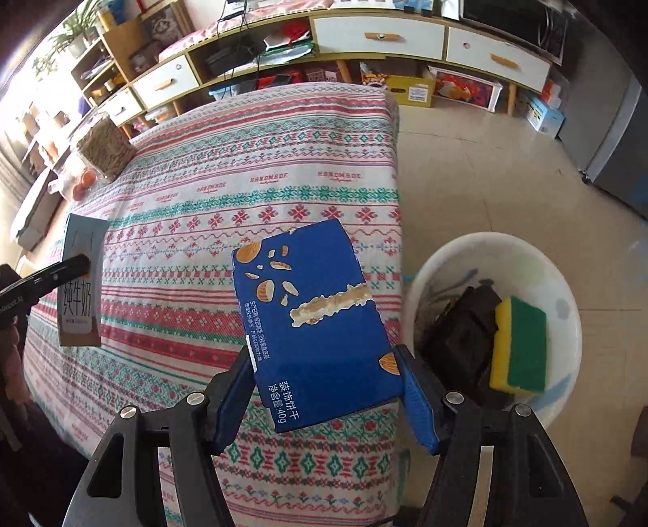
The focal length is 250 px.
Pixel <308, 247> sits 0.118 m from the camera.
The camera is separated from pixel <216, 89> by 0.796 m.
Looking through the camera, pixel <239, 241> is about 0.201 m away.
The distance separating pixel <308, 247> and pixel <178, 121> is roughly 0.439 m.
Straight-line distance, pixel <237, 266> to pixel <239, 241>: 0.096 m.
